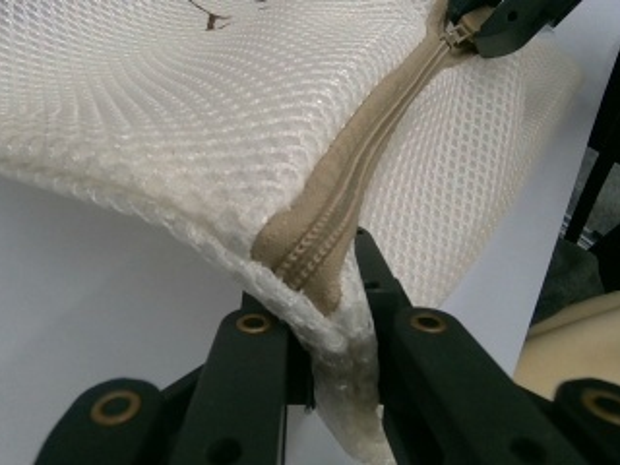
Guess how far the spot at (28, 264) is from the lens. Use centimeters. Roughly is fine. 11 centimeters
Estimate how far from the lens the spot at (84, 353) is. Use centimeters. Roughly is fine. 10 centimeters
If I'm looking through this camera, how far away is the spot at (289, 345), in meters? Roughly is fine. 0.07 meters
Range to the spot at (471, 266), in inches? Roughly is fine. 6 inches
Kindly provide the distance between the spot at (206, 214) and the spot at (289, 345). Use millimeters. 26 millimeters
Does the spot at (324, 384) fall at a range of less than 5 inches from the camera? yes
